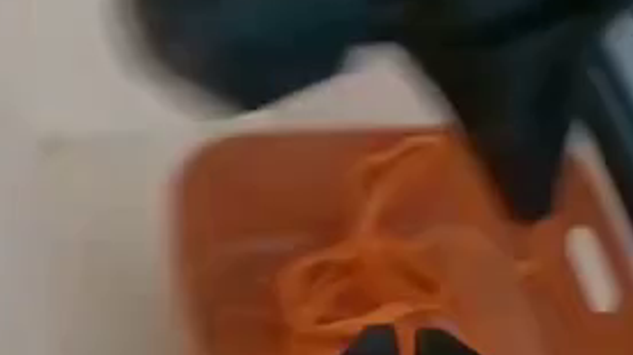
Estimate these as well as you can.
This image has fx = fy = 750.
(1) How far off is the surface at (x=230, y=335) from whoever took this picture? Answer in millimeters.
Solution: 258mm.
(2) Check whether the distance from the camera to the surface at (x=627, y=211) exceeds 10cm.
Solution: Yep.
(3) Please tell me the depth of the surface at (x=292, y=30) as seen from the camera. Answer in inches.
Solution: 5.3in.
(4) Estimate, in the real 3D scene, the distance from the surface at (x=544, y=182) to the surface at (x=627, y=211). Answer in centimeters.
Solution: 15.7cm.
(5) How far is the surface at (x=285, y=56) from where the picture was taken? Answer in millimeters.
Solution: 136mm.
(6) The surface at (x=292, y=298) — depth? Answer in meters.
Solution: 0.247m.
